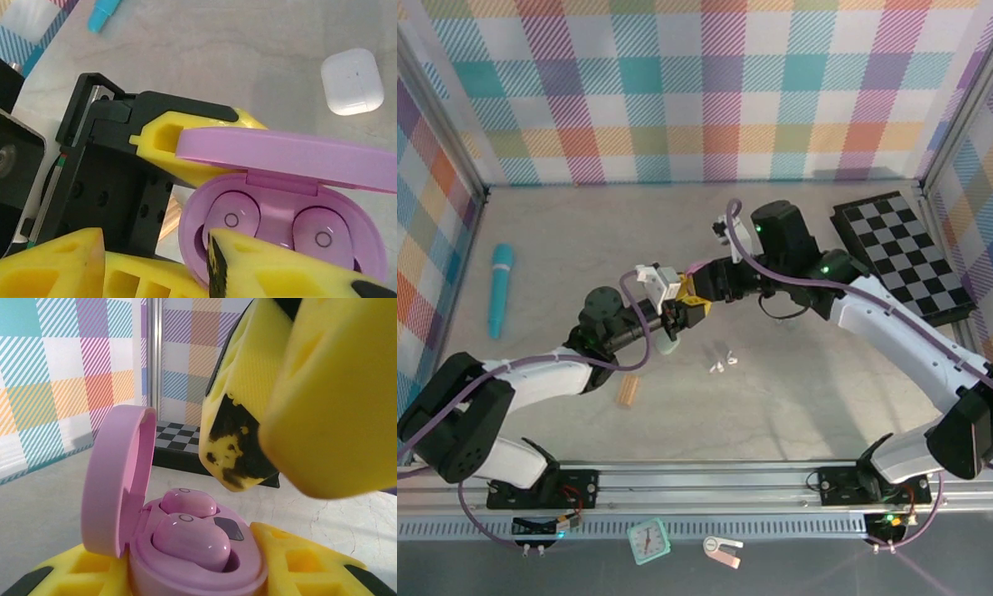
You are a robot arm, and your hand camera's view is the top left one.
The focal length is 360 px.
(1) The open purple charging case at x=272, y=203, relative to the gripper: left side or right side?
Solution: right
